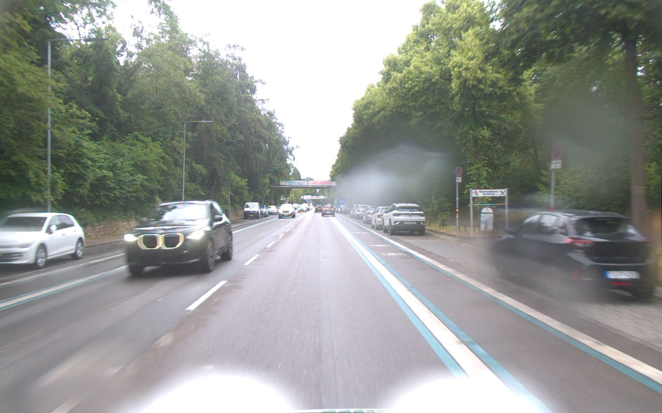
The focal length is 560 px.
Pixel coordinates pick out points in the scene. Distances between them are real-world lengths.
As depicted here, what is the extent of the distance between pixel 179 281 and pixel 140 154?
24.3 meters

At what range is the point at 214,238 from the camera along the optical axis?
13.2 metres

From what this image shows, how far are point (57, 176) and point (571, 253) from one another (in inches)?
825

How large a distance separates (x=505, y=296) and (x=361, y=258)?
22.3ft

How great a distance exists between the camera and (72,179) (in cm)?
2492

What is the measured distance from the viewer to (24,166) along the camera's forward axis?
21.7 metres

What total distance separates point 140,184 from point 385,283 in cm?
2650

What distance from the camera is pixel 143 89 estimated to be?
144ft

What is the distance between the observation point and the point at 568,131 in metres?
36.9

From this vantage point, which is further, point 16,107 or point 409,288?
point 16,107

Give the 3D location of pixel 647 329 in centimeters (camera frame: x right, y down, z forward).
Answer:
(390, 152, 699)

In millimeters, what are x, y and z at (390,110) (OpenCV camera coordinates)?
(3326, -5409, 34140)

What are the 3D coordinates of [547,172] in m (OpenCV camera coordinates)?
(11.61, -1.58, 30.63)

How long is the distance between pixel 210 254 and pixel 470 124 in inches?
622

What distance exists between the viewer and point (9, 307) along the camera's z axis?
889 centimetres

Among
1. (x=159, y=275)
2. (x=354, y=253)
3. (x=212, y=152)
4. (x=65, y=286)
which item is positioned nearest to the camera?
(x=65, y=286)

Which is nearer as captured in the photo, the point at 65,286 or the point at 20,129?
the point at 65,286

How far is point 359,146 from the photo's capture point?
162 ft

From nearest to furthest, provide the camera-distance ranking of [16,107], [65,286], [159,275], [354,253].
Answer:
[65,286], [159,275], [354,253], [16,107]

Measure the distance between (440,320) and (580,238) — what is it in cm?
321

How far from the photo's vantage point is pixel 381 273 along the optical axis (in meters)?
12.6

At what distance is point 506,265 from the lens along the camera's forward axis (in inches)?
463

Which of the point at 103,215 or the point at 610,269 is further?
the point at 103,215
